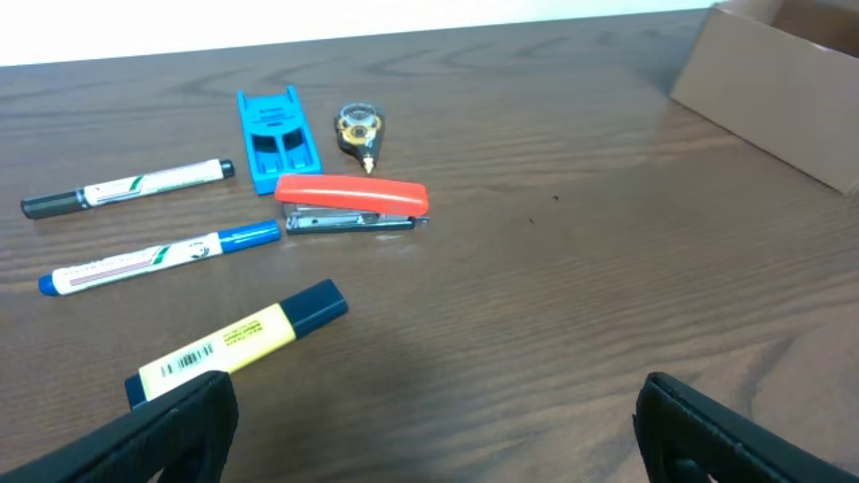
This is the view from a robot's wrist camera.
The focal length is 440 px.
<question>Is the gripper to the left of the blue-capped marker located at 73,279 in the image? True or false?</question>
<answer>False.</answer>
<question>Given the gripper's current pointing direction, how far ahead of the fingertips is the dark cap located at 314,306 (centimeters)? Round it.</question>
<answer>14cm.</answer>
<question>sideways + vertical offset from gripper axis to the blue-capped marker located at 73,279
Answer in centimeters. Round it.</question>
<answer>Left 22cm, down 6cm.</answer>
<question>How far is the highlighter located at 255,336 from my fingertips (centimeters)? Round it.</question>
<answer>17cm.</answer>
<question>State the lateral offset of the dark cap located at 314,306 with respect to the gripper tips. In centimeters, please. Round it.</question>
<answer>Left 7cm.</answer>
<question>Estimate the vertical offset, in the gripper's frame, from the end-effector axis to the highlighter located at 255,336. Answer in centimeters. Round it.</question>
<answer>Down 8cm.</answer>
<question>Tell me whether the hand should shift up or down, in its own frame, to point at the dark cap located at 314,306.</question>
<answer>Down.</answer>
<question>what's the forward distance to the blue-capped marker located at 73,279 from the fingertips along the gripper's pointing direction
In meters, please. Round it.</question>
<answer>0.15m.</answer>
